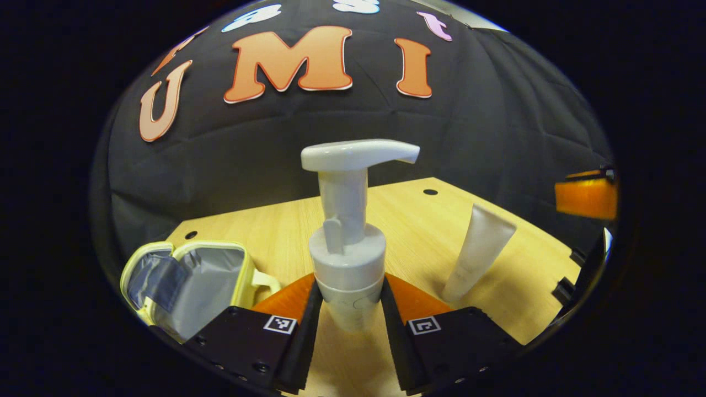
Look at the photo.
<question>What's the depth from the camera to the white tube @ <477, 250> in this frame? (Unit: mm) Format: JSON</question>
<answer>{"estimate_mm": 162}</answer>
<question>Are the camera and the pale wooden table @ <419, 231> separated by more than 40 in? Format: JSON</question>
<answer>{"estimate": false}</answer>
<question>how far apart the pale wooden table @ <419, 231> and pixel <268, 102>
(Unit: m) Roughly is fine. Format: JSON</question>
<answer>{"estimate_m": 0.57}</answer>
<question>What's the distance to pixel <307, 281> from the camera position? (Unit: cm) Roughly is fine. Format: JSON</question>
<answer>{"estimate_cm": 13}</answer>
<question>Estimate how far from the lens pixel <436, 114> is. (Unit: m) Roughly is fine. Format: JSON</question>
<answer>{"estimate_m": 0.56}</answer>
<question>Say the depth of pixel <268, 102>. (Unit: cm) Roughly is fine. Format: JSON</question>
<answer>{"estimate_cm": 37}</answer>
